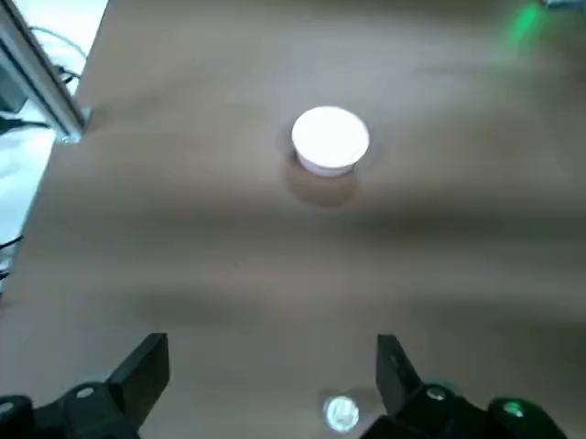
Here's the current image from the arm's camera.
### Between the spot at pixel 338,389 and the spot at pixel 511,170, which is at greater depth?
The spot at pixel 511,170

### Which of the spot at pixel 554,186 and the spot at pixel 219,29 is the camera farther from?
The spot at pixel 219,29

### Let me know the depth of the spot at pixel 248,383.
436 millimetres

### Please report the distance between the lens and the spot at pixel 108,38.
683 millimetres

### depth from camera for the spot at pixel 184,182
554 millimetres

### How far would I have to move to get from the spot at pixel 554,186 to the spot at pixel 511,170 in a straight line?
76 millimetres

